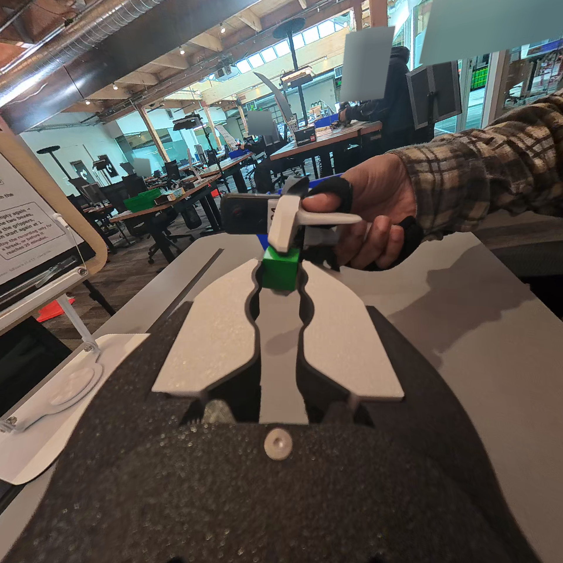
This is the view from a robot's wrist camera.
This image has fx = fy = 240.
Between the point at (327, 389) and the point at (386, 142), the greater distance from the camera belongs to the point at (386, 142).
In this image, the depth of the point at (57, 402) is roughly 348 millimeters.
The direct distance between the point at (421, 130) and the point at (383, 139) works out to 268 millimeters.
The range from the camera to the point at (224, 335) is 79 millimeters.
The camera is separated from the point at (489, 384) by 220 millimeters.
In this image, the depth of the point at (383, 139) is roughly 1607 millimeters.
